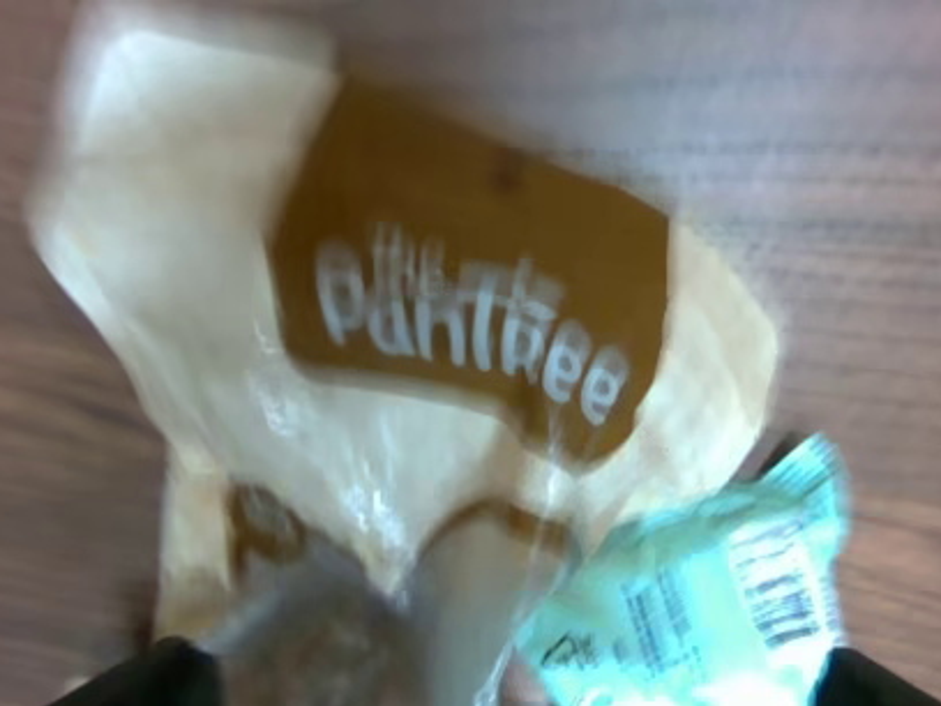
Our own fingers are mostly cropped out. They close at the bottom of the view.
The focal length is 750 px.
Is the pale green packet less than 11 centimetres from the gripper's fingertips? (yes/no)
Yes
